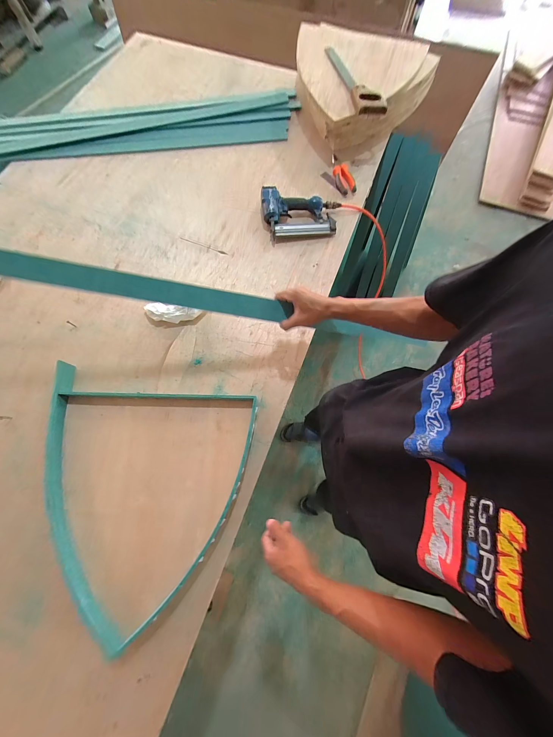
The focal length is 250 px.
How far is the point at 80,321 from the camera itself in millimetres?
721

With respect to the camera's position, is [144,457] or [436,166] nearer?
[144,457]

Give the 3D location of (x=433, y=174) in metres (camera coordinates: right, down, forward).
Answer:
(0.651, -0.809, 1.060)

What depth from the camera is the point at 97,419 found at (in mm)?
613

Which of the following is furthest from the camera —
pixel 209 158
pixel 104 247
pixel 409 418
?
pixel 209 158

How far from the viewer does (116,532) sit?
54.7cm

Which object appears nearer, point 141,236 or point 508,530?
point 508,530

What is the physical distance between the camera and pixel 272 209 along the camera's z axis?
782mm

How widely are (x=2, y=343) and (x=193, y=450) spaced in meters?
0.628

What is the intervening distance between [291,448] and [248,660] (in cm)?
93.9

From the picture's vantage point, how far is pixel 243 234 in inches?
33.00

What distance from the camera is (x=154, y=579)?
52.8 cm

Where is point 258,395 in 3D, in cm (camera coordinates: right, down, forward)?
(-4.6, 7.1, 66.8)

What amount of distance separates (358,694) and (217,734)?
68.3cm

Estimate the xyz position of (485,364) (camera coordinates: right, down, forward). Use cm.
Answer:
(19.3, -0.4, 23.6)

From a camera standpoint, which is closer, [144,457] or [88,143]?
[144,457]

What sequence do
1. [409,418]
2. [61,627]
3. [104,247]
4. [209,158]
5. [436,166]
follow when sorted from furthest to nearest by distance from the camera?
[436,166] → [209,158] → [104,247] → [61,627] → [409,418]

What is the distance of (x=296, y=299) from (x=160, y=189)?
0.719 meters

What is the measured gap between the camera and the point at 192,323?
2.381ft

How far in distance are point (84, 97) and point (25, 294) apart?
984 mm

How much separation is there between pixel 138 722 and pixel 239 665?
0.939 metres

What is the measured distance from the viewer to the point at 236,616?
119.2cm

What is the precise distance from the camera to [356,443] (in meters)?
0.377
